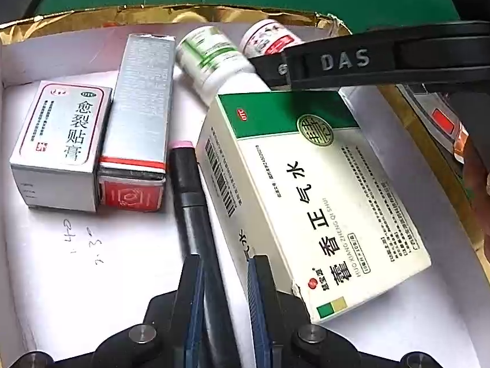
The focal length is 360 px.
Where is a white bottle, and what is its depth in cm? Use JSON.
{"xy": [216, 67], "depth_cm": 17.8}
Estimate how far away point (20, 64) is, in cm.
16.7
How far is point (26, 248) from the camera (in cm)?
13.6
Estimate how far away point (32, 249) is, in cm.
13.7
